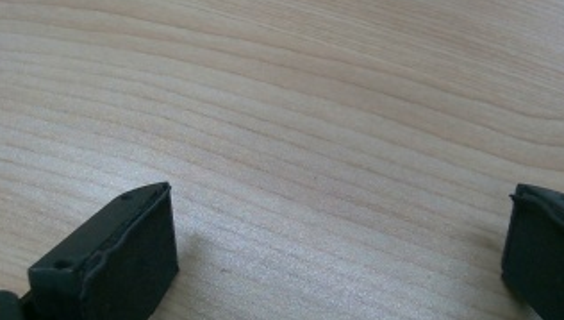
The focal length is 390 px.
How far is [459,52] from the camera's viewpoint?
0.430 ft

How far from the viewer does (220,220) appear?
0.107 m

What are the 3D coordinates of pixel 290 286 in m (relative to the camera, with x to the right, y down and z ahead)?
(0.002, 0.032, 0.096)

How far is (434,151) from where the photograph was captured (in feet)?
0.371

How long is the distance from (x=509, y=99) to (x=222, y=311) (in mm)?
108

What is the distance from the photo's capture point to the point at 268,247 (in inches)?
4.01

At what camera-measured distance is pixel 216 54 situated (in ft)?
0.449

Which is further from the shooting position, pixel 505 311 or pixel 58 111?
pixel 58 111

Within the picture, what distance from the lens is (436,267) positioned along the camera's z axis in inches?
3.79

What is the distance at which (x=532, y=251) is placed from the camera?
72 millimetres

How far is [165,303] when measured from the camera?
9.6 centimetres

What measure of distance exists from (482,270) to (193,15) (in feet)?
0.421

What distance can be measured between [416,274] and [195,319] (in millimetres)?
56

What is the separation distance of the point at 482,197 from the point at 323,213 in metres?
0.045

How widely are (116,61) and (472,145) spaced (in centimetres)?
12.0

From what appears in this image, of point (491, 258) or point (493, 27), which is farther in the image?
point (493, 27)

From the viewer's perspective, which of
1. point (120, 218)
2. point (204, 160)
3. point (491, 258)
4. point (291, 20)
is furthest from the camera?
point (291, 20)

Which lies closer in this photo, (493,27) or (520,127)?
(520,127)

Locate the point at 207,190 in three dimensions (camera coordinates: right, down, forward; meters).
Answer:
(-0.021, 0.009, 0.111)

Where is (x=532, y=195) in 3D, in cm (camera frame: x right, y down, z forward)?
(4.9, 0.7, 7.3)

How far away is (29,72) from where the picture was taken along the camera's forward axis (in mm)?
138

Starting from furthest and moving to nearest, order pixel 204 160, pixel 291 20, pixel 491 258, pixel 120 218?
pixel 291 20 > pixel 204 160 > pixel 491 258 > pixel 120 218

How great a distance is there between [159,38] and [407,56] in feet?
0.286
